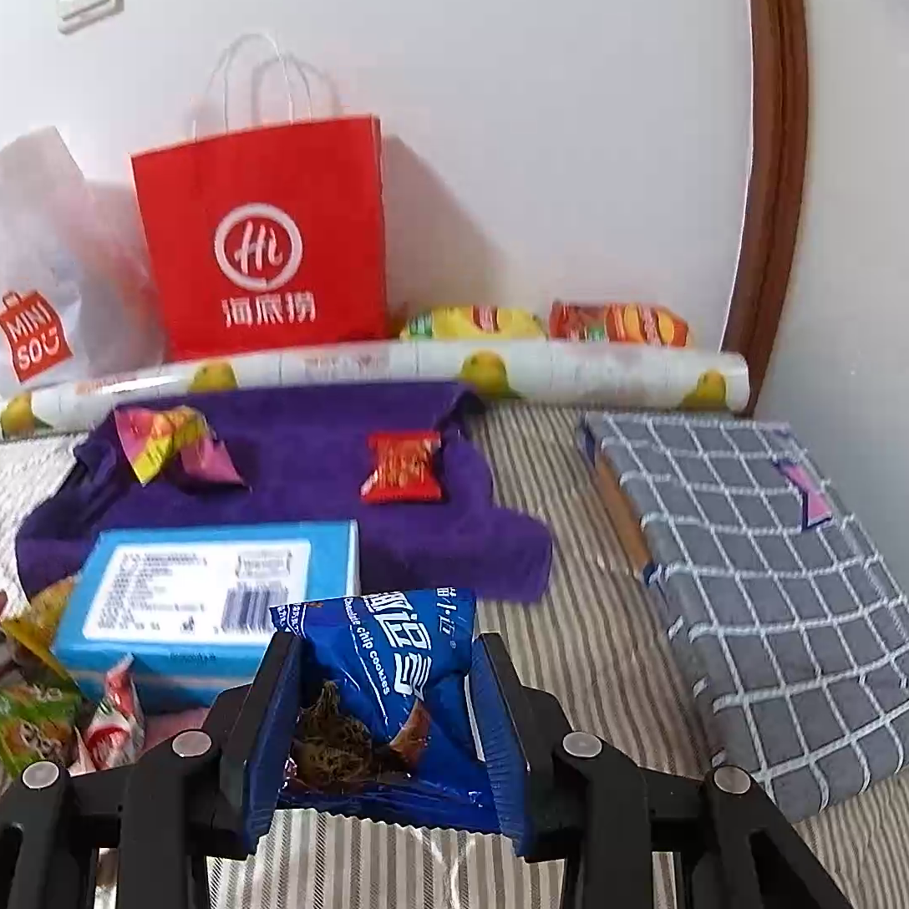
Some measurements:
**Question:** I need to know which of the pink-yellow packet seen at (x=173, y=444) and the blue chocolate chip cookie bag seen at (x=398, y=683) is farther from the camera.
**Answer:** The pink-yellow packet

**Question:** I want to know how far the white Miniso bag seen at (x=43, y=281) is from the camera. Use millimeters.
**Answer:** 391 mm

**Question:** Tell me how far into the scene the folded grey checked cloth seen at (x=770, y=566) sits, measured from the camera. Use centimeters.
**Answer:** 27.7 cm

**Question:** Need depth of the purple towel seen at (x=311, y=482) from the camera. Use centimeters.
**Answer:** 39.1 cm

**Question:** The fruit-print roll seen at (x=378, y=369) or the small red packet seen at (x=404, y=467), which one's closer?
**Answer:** The small red packet

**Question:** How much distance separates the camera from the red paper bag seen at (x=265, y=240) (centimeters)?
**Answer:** 41.3 cm

